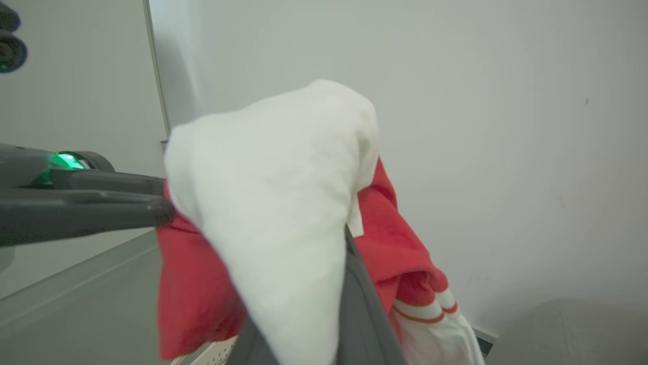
Am I right that the spot at (489, 204) is closer to the camera than the spot at (181, 17), or not? Write 1 for yes and 0 for no. 1
Am I right that the spot at (134, 40) is closer to the camera than the spot at (463, 142), or not? Write 1 for yes and 0 for no. 0
Am I right that the spot at (67, 70) is closer to the camera than the spot at (142, 342), or not? Write 1 for yes and 0 for no. 1
What's the distance from my viewpoint to the spot at (442, 100)? The depth is 18.6 in.
